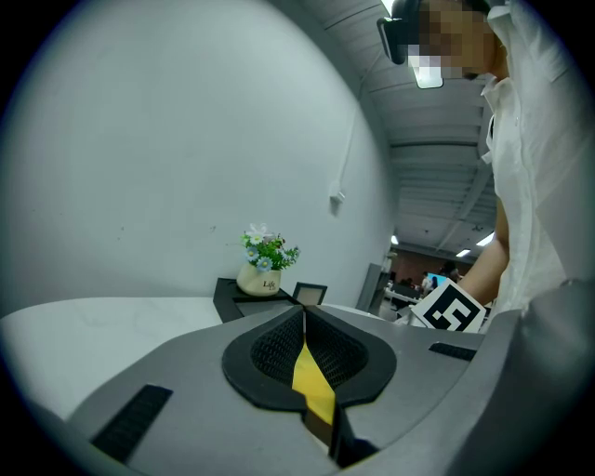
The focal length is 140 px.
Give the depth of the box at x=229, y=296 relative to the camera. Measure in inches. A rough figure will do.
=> 12 in
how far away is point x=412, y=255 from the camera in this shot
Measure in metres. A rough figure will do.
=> 4.11 m
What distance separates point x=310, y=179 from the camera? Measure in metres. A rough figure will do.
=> 0.60 m
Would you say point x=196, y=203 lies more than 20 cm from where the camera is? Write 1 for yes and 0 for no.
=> 1
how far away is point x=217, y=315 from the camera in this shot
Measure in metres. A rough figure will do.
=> 0.32 m
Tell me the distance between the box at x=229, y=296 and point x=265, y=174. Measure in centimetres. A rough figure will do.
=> 39 cm
